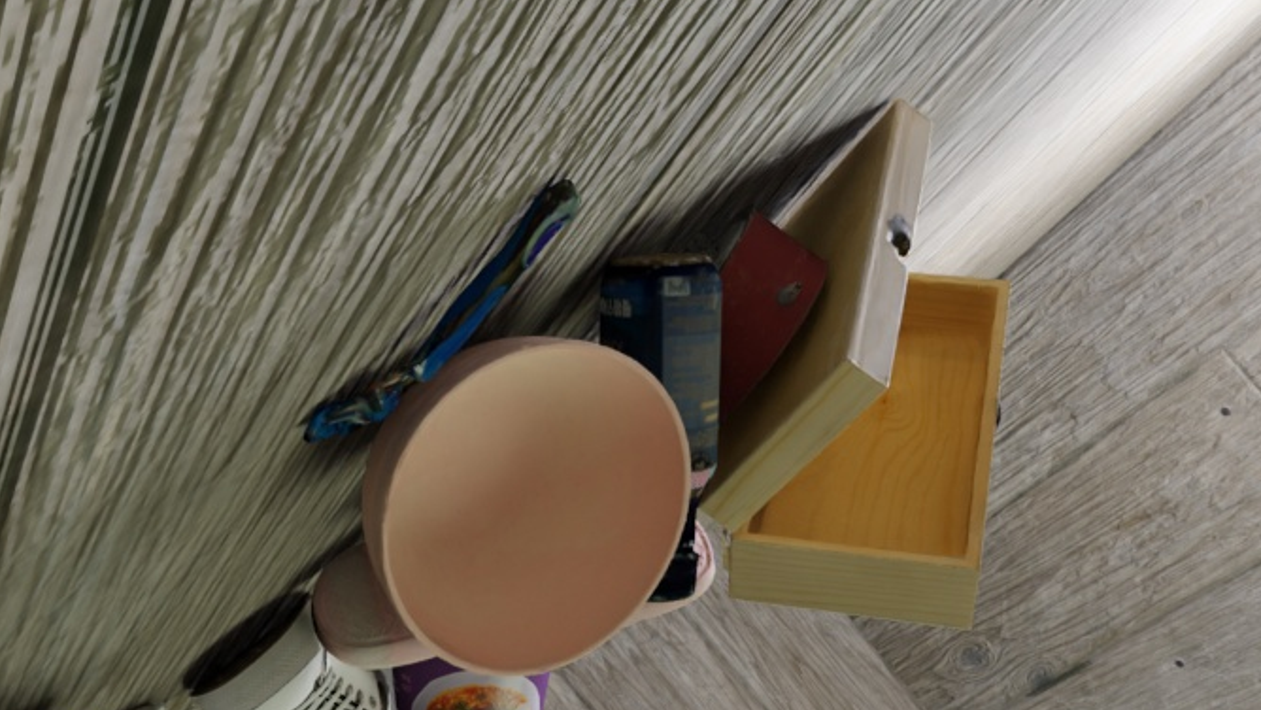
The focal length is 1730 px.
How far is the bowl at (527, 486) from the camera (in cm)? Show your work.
Edge pixels: (527, 337), (527, 673)
Real size across the line of sight ≈ 14.5 cm
Apparent size = 673 - 337 = 336 px
Distance = focal length * real size / apparent size = 1730 * 14.5 / 336 = 74.7 cm
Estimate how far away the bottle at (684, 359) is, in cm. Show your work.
Edge pixels: (658, 255), (658, 612)
Real size across the line of sight ≈ 16.7 cm
Apparent size = 612 - 255 = 357 px
Distance = focal length * real size / apparent size = 1730 * 16.7 / 357 = 80.9 cm
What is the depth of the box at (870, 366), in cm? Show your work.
Edge pixels: (900, 98), (833, 611)
Real size across the line of sight ≈ 27.5 cm
Apparent size = sqrt((900 - 833)^2 + (611 - 98)^2) = 517 px
Distance = focal length * real size / apparent size = 1730 * 27.5 / 517 = 92.0 cm
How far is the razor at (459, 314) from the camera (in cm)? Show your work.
Edge pixels: (317, 444), (579, 191)
Real size across the line of sight ≈ 13.6 cm
Apparent size = sqrt((579 - 317)^2 + (444 - 191)^2) = 364 px
Distance = focal length * real size / apparent size = 1730 * 13.6 / 364 = 64.6 cm
